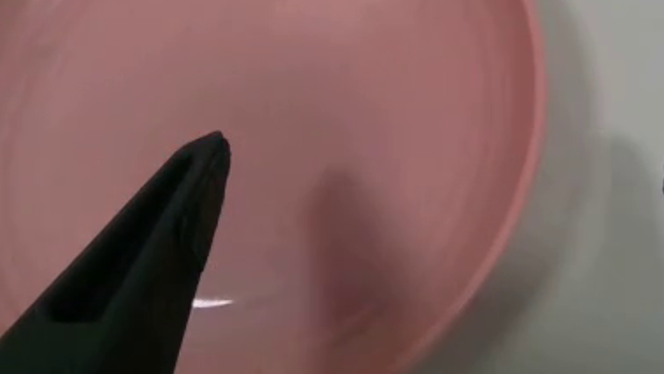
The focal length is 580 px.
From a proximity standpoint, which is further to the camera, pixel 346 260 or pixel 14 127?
pixel 14 127

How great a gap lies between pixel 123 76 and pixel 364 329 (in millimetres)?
111

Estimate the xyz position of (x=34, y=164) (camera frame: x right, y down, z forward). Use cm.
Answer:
(-9.0, -0.7, 18.6)

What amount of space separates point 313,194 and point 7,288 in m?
0.091

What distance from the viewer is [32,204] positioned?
0.596 ft

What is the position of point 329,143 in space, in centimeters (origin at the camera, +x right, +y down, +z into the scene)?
(-0.1, -1.2, 16.1)

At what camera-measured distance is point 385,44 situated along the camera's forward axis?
16.4 cm

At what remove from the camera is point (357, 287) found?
0.145 meters

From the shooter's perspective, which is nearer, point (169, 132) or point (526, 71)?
point (526, 71)

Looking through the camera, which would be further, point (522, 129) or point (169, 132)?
point (169, 132)

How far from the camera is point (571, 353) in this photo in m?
0.126

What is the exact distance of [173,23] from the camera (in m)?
0.188

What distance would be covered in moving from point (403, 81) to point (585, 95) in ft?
0.164

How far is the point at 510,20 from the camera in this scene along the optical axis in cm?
13.9

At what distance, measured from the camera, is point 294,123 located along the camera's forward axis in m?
0.166

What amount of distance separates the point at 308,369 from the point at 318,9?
0.103 meters

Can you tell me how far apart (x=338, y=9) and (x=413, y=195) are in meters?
0.064

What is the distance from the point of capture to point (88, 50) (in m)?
0.192

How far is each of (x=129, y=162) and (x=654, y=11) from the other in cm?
15.7

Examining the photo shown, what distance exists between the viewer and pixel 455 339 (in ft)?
0.444

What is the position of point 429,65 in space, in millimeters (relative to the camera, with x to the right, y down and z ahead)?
(27, -34, 157)
